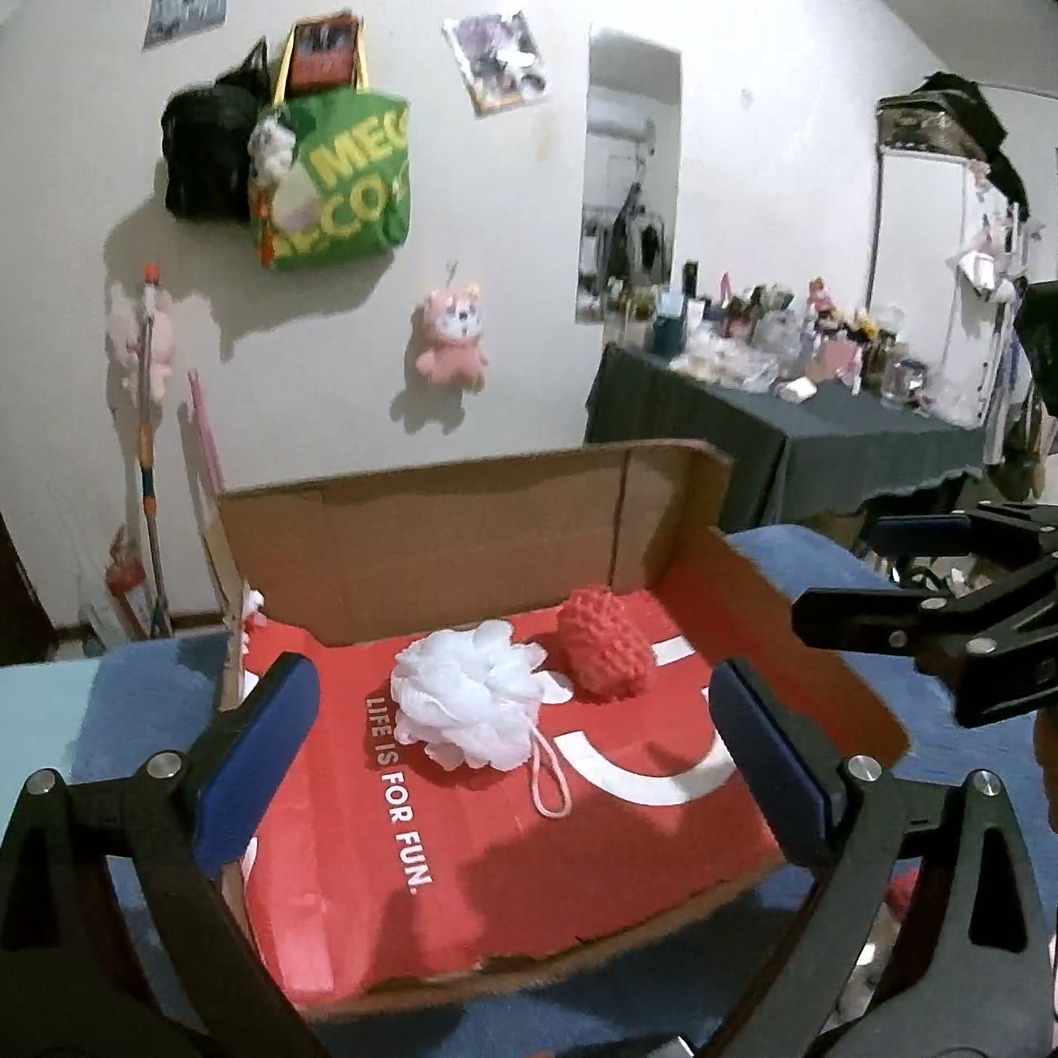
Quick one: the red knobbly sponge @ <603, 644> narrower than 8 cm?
yes
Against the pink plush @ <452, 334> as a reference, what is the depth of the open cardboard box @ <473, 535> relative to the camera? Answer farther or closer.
closer
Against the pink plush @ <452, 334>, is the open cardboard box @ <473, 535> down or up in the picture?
down
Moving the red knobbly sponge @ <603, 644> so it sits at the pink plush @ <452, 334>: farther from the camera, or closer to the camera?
farther
